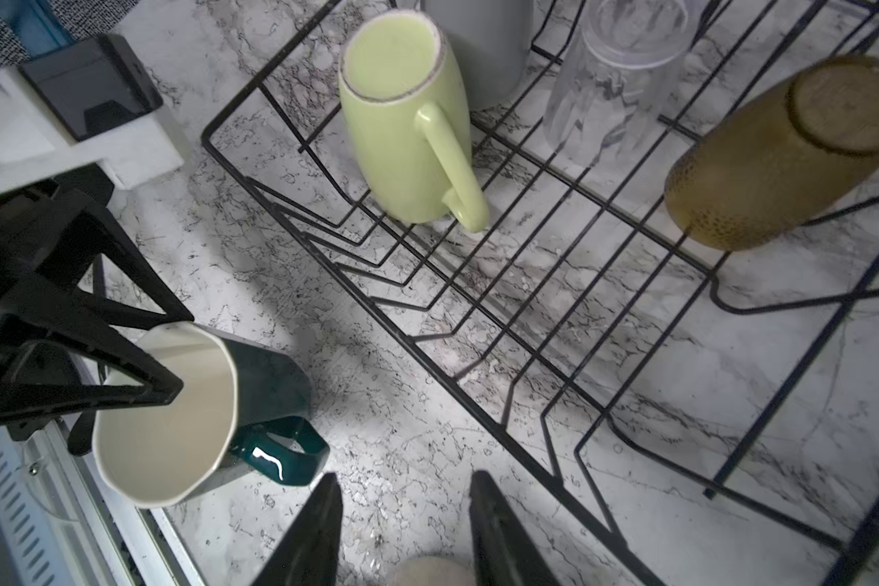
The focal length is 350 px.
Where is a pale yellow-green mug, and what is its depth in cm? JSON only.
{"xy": [404, 106], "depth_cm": 17.9}
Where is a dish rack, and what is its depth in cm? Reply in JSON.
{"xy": [466, 275], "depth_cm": 27.7}
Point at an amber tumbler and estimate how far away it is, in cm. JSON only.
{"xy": [809, 138], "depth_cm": 16.0}
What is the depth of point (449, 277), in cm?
28.0
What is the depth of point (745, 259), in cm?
24.4
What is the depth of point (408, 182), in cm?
22.2
